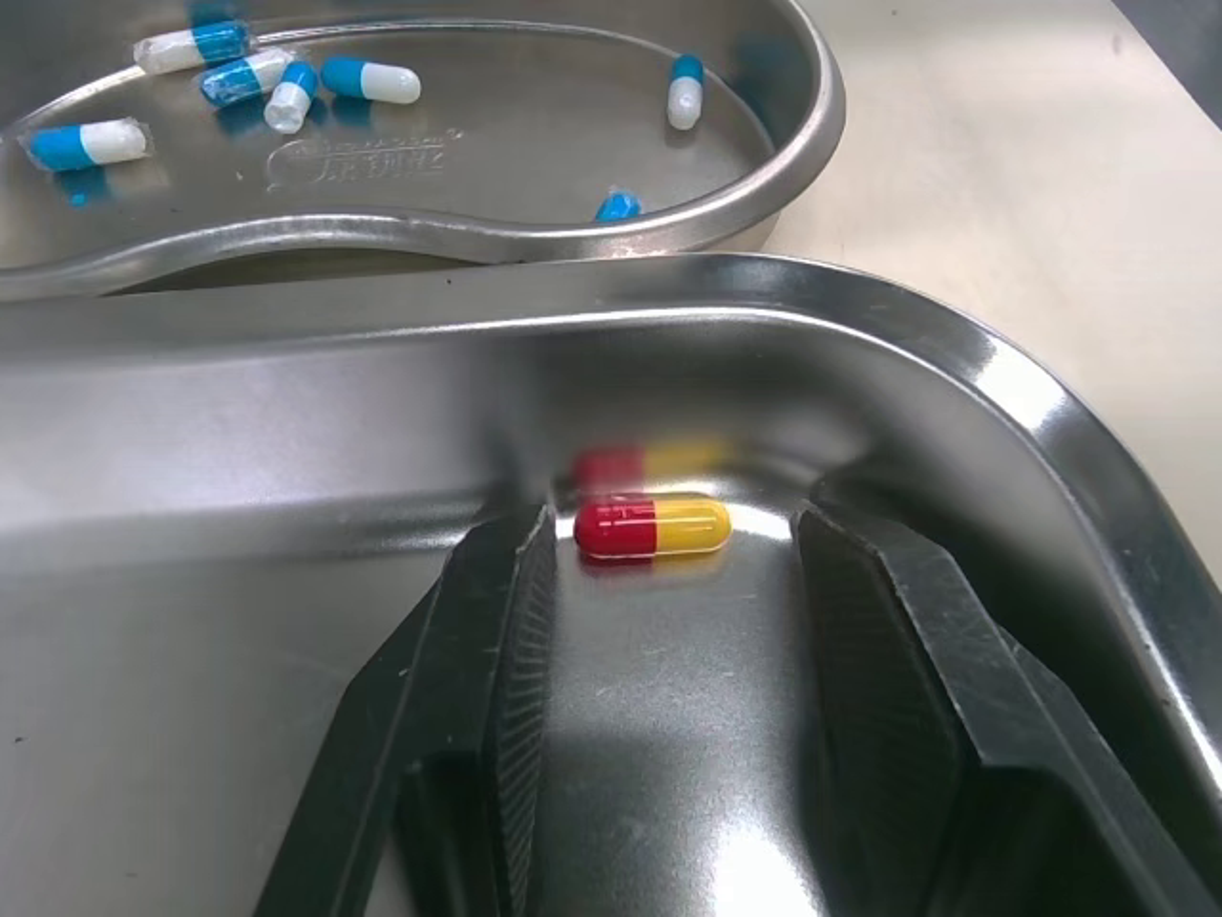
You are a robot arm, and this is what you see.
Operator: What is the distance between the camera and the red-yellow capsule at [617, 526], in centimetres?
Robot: 10.1 centimetres, roughly.
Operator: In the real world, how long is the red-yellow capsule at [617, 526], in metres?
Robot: I'd say 0.021 metres.
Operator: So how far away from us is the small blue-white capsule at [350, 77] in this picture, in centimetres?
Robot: 16.1 centimetres or so.
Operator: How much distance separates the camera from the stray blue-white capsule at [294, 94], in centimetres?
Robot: 15.8 centimetres from the camera.
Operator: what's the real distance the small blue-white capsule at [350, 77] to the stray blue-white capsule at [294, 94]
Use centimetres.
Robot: It's about 1.2 centimetres.
